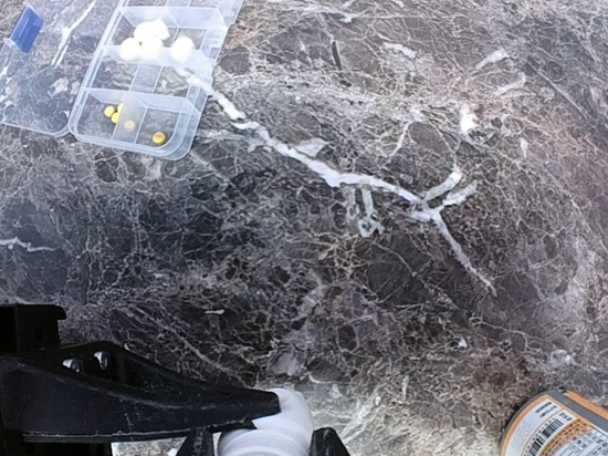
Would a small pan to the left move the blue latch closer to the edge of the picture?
No.
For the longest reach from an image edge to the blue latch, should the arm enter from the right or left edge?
Right.
